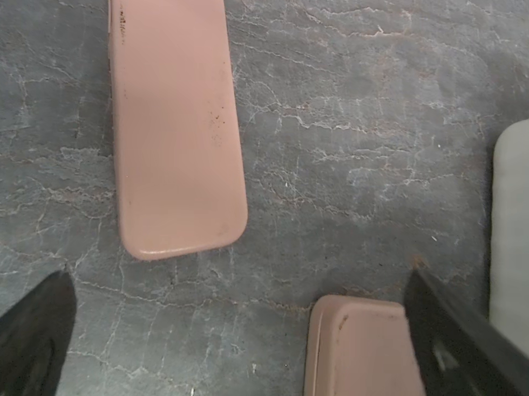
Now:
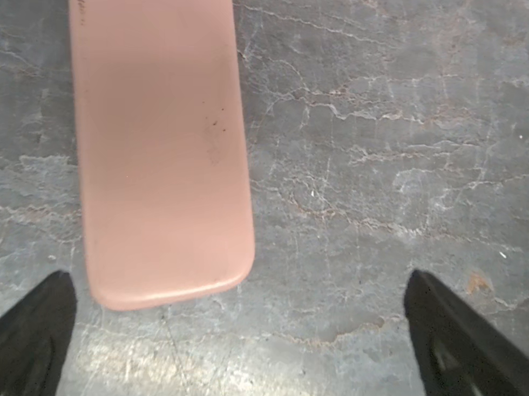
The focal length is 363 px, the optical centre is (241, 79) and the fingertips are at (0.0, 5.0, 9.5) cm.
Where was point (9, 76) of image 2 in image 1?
[55, 85]
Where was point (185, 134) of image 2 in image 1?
[196, 123]
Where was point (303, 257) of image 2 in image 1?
[281, 236]
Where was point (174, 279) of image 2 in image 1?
[187, 236]
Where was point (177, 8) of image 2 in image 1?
[189, 35]
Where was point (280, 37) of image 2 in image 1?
[258, 65]
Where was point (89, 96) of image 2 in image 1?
[126, 95]
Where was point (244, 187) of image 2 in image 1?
[239, 166]
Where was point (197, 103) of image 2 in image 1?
[204, 102]
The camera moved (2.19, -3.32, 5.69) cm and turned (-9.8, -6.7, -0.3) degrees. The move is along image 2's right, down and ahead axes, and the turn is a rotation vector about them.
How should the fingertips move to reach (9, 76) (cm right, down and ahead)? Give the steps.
Match in image 1: (55, 85)
Lens distortion: small
Without the rotation = (55, 85) rotated by (9.8, 6.7, 0.3) degrees = (104, 23)
Shift in x = 104 - 9 = 95 px
Pixels from centre = 104 - 241 = -137 px
Depth = (focal length * move right - pixels from centre * move ahead) / shift = (363 * 2.19 - (-137) * 5.69) / 95 = (794.97 - (-779.53)) / 95 = 1574.5 / 95 = 16.6 cm
Right of the camera = (x - centre x) * depth / focal length = (9 - 241) * 16.6 / 363 = -10.6 cm
Down from the camera = (y - centre y) * depth / focal length = (76 - 79) * 16.6 / 363 = -0.1 cm
From the fingertips = (right, down, depth) - fingertips = (-10.6, -0.1, 16.6) - (0.0, 5.0, 9.5) = (-10.6, -5.1, 7.1) cm
Between the fingers? no
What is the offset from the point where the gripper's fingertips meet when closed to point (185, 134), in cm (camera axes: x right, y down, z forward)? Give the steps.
Match in image 1: (196, 123)
Lens distortion: small
Without the rotation = (196, 123) rotated by (9.8, 6.7, 0.3) degrees = (239, 60)
Shift in y = 60 - 134 = -74 px
Pixels from centre = 60 - 79 = -19 px
Depth = (focal length * move down - pixels from centre * move ahead) / shift = (363 * (-3.32) - (-19) * 5.69) / (-74) = (-1205.16 - (-108.11)) / (-74) = -1097.05 / (-74) = 14.8 cm
Right of the camera ~ -2.3 cm
Down from the camera ~ 2.1 cm
From the fingertips = (right, down, depth) - fingertips = (-2.3, 2.1, 14.8) - (0.0, 5.0, 9.5) = (-2.3, -2.9, 5.3) cm
Between the fingers? no
